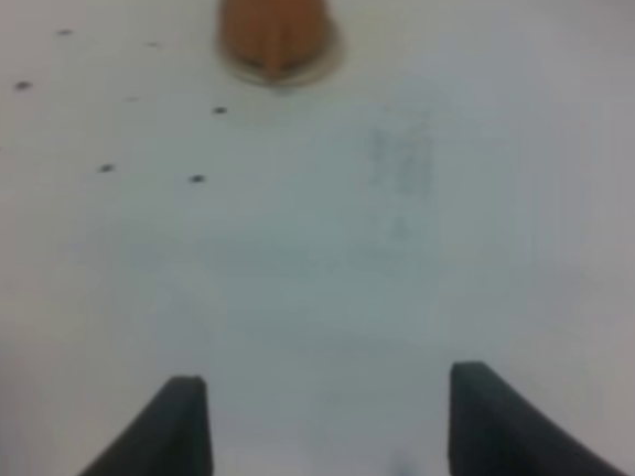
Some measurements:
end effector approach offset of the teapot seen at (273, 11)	426 mm
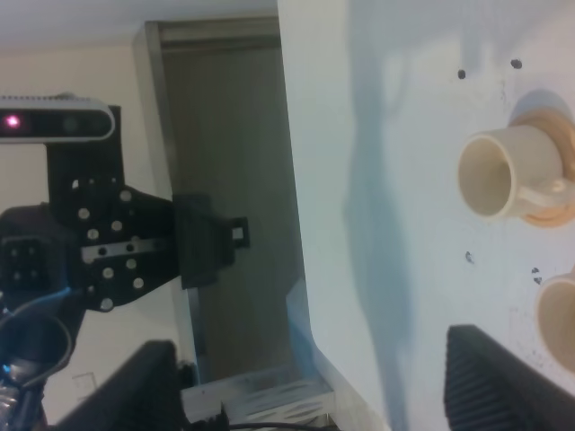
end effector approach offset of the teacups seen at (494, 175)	220 mm
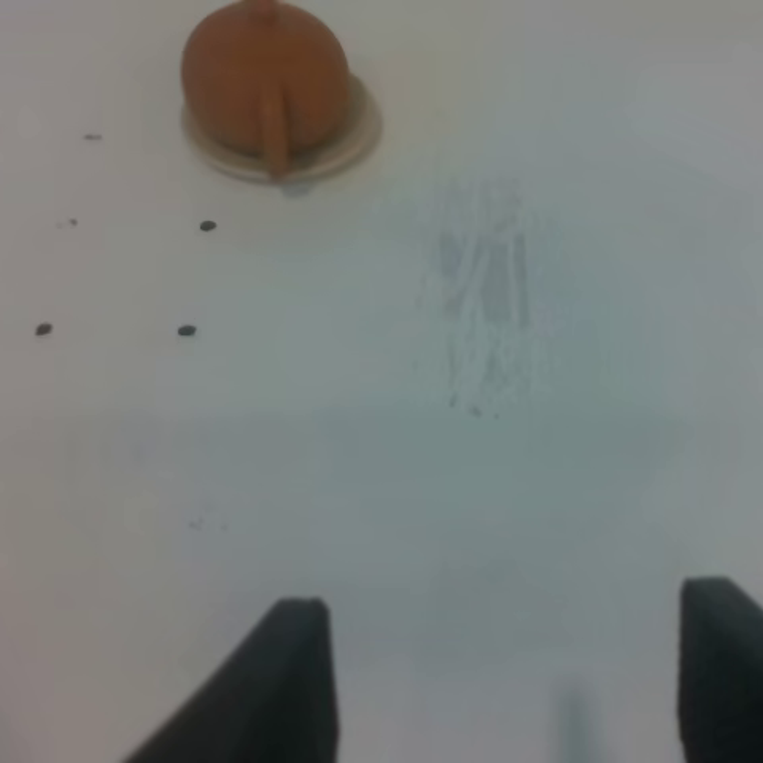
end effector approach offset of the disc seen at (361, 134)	445 mm
